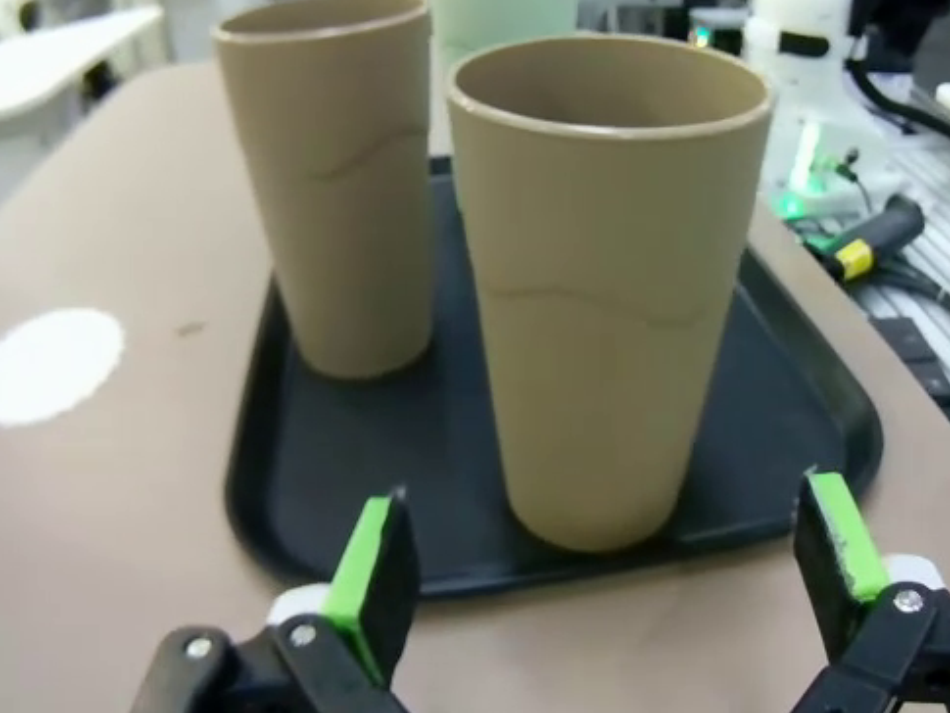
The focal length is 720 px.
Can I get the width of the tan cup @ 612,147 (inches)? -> Roughly 2.7 inches.
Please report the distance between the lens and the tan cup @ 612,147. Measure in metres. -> The camera is 0.150 metres from the tan cup @ 612,147.
